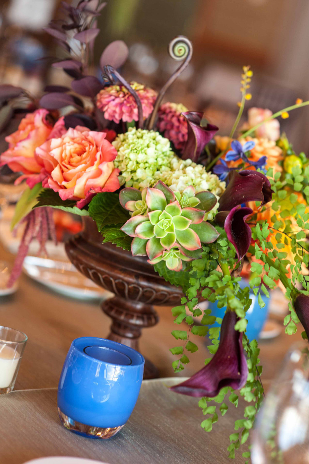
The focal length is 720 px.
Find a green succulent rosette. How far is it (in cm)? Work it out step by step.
Pixel: (168, 223)
Endpoints: (121, 204), (217, 236)
Apparent size = sqrt((217 - 121)^2 + (236 - 204)^2) = 101 px
True size: about 11.5 cm
Depth = focal length * true size / apparent size = 720 * 11.5 / 101 = 82.0 cm
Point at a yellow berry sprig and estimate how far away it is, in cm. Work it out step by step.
Pixel: (244, 94)
Endpoints: (231, 137), (249, 66)
Apparent size = sqrt((249 - 231)^2 + (137 - 66)^2) = 73 px
True size: about 10.0 cm
Depth = focal length * true size / apparent size = 720 * 10.0 / 73 = 98.6 cm
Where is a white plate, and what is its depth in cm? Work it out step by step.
Pixel: (62, 278)
Endpoints: (24, 261), (111, 297)
Apparent size = sqrt((111 - 24)^2 + (297 - 261)^2) = 94 px
True size: about 16.5 cm
Depth = focal length * true size / apparent size = 720 * 16.5 / 94 = 126.4 cm
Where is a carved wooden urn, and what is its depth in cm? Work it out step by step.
Pixel: (124, 286)
Endpoints: (83, 218), (157, 376)
Apparent size = sqrt((157 - 83)^2 + (376 - 218)^2) = 174 px
True size: about 23.0 cm
Depth = focal length * true size / apparent size = 720 * 23.0 / 174 = 95.2 cm
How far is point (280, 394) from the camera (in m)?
0.683
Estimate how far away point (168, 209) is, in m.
0.806
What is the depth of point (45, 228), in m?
1.067
